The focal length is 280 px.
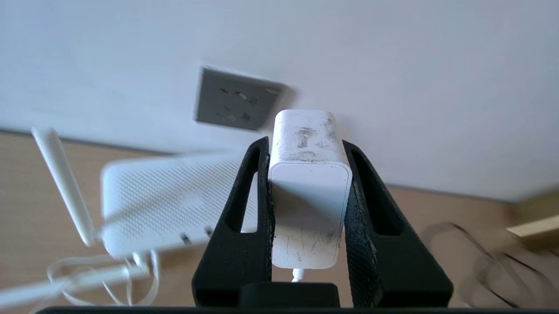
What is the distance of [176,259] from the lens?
0.386 meters

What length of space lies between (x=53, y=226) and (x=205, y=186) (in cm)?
19.6

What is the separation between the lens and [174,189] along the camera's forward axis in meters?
0.404

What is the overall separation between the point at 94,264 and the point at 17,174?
0.170 meters

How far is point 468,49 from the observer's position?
1.074 feet

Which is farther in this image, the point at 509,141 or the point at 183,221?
the point at 509,141

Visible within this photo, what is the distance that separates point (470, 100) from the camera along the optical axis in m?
0.397

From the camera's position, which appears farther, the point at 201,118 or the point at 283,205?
the point at 201,118

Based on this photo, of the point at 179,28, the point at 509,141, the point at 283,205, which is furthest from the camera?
the point at 509,141

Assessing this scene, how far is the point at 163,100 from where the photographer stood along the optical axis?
13.65 inches

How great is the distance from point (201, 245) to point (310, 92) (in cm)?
26.0

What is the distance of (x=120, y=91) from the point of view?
1.083ft

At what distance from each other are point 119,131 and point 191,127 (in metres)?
0.097

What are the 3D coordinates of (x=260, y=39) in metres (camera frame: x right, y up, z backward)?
(-0.020, 0.126, -0.294)

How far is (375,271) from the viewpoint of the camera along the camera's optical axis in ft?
0.224

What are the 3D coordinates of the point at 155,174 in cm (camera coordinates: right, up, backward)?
(-17.8, -2.0, -40.7)

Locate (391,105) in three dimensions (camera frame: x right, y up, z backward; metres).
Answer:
(0.155, 0.077, -0.394)

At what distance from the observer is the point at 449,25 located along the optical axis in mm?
299

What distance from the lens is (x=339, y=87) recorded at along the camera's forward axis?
0.358m

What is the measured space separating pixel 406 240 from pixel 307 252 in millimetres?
48

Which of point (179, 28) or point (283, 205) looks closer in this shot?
point (283, 205)

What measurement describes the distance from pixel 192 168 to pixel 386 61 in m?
0.301

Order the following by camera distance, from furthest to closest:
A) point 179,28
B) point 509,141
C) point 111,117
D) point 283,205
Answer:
point 509,141 → point 111,117 → point 179,28 → point 283,205
